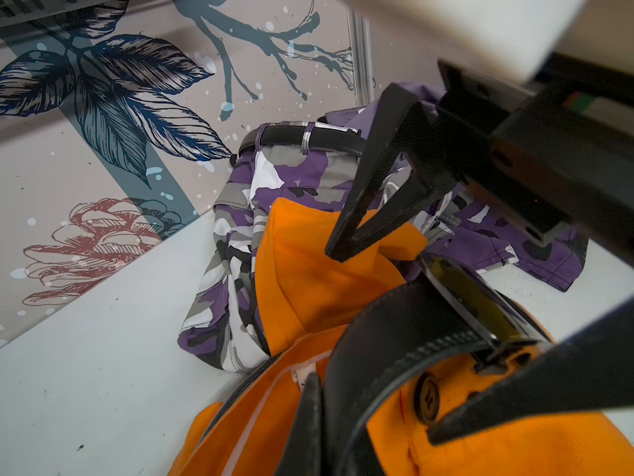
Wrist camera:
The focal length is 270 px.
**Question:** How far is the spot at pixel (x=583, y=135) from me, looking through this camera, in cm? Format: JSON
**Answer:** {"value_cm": 6.5}

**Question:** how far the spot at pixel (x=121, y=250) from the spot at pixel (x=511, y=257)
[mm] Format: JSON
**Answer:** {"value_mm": 656}

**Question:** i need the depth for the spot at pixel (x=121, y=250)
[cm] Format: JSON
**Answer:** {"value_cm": 53.8}

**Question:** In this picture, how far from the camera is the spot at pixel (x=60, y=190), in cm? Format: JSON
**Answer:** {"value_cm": 45.2}

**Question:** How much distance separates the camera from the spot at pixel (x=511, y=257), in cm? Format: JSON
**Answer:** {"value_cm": 31.3}

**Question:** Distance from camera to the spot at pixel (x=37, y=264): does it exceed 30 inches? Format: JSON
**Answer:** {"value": false}

